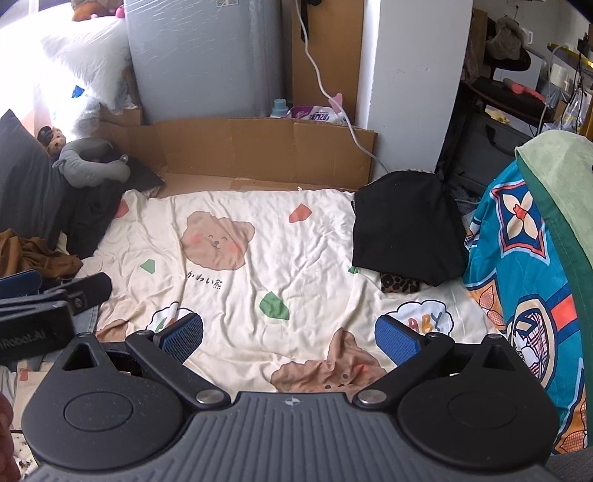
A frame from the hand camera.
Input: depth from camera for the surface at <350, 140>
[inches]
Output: Maybe 28.0in.
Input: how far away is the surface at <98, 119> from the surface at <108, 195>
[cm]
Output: I get 33.4cm.
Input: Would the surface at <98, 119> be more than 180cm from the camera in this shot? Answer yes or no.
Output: No
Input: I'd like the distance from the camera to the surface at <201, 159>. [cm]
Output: 89.4cm or so.
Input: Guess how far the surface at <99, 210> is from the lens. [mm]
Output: I'd say 674mm.
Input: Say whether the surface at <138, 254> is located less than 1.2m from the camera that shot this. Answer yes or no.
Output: Yes
